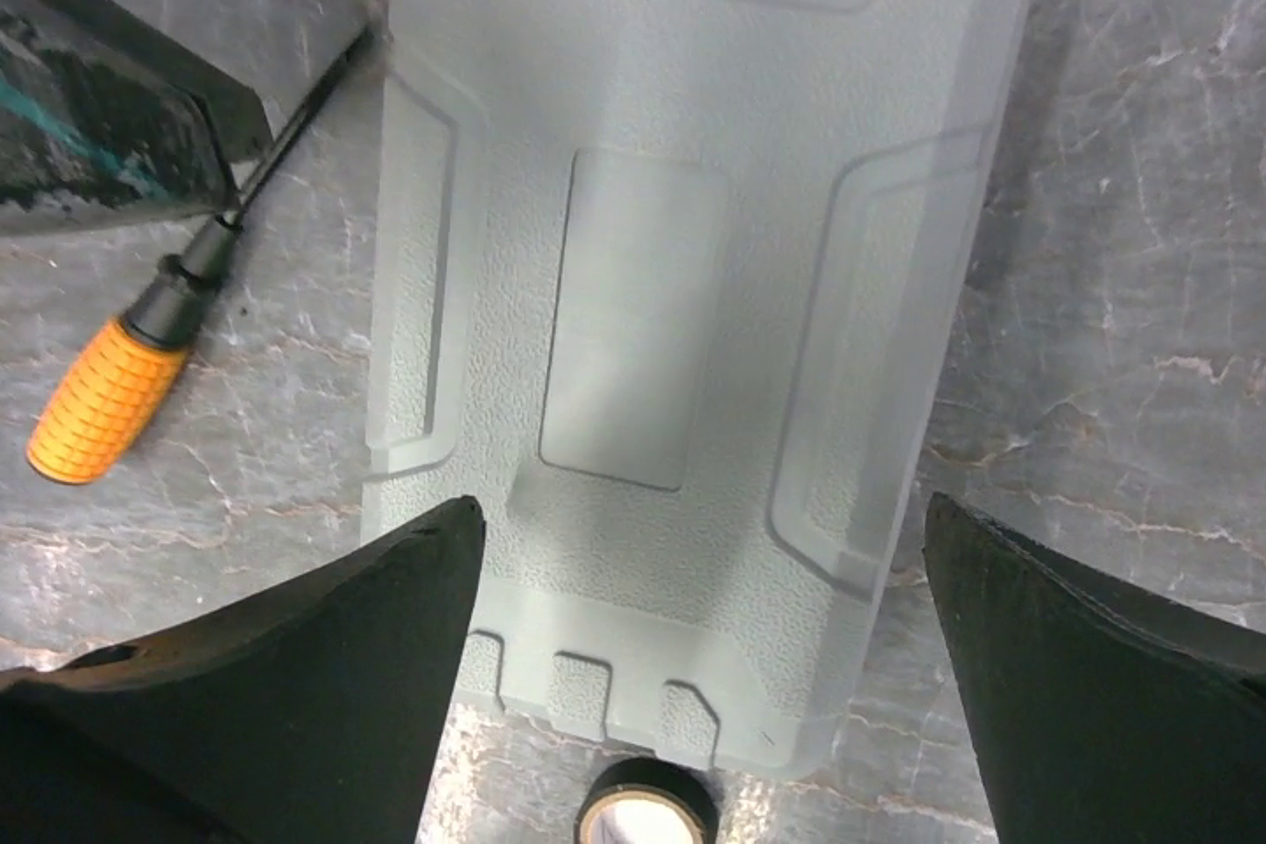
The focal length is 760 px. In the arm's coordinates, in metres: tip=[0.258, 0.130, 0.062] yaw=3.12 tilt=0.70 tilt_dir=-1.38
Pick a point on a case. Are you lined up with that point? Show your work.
Case: pixel (700, 526)
Going straight down, the gripper lands at: (707, 504)
Error right in the picture ≈ -0.002 m
Error up in the picture ≈ -0.004 m
Picture right, in the arm's axes = (cos(yaw), sin(yaw)) = (cos(3.12), sin(3.12)) = (-1.000, 0.022)
Picture up, in the arm's axes = (-sin(yaw), cos(yaw)) = (-0.022, -1.000)
Move = error right × picture right + error up × picture up = -0.002 × (-1.000, 0.022) + (-0.004) × (-0.022, -1.000) = (0.002, 0.004) m
Goal = tip + move = (0.258, 0.130) + (0.002, 0.004) = (0.260, 0.134) m
Length of the move = √(0.002² + 0.004²) = 0.004 m
Lined up (within 0.02 m)? 0.004 < 0.02, so yes
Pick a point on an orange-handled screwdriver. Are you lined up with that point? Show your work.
Orange-handled screwdriver: pixel (108, 398)
Going straight down, the gripper lands at: (707, 504)
Error right in the picture ≈ -0.176 m
Error up in the picture ≈ 0.013 m
Picture right, in the arm's axes = (cos(yaw), sin(yaw)) = (cos(3.12), sin(3.12)) = (-1.000, 0.022)
Picture up, in the arm's axes = (-sin(yaw), cos(yaw)) = (-0.022, -1.000)
Move = error right × picture right + error up × picture up = -0.176 × (-1.000, 0.022) + 0.013 × (-0.022, -1.000) = (0.176, -0.017) m
Goal = tip + move = (0.258, 0.130) + (0.176, -0.017) = (0.434, 0.113) m
Length of the move = √(0.176² + (-0.017)²) = 0.177 m
Lined up (within 0.02 m)? 0.177 ≥ 0.02, so no
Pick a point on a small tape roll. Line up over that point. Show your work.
Small tape roll: pixel (649, 813)
Going straight down, the gripper lands at: (707, 504)
Error right in the picture ≈ -0.026 m
Error up in the picture ≈ -0.108 m
Picture right, in the arm's axes = (cos(yaw), sin(yaw)) = (cos(3.12), sin(3.12)) = (-1.000, 0.022)
Picture up, in the arm's axes = (-sin(yaw), cos(yaw)) = (-0.022, -1.000)
Move = error right × picture right + error up × picture up = -0.026 × (-1.000, 0.022) + (-0.108) × (-0.022, -1.000) = (0.028, 0.107) m
Goal = tip + move = (0.258, 0.130) + (0.028, 0.107) = (0.286, 0.237) m
Length of the move = √(0.028² + 0.107²) = 0.111 m
Lined up to begin with (within 0.02 m)? 0.111 ≥ 0.02, so no
